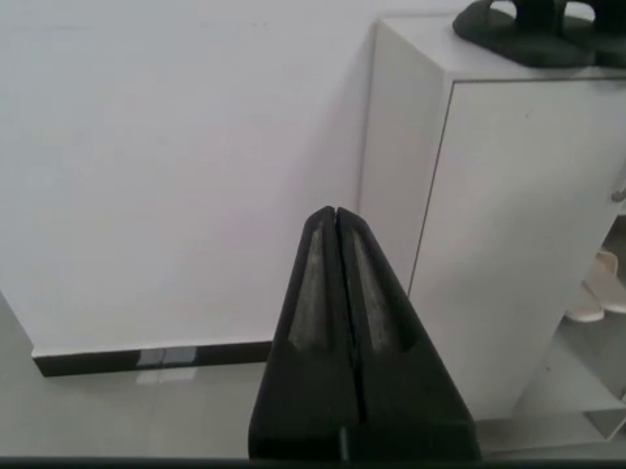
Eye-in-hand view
Operator: Are the camera and pixel 364,173 separated by more than 1200 mm?
Robot: No.
Operator: Using depth, how far is pixel 364,173 from pixel 241,340? Measure in mm. A rough figure will do.
Robot: ~345 mm.
Operator: What's the camera depth reading for pixel 484,362? Measure in mm. A rough figure will do.
Robot: ~501 mm.
Operator: Range to pixel 38,444? Measure in mm. A rough figure will do.
Robot: ~598 mm.
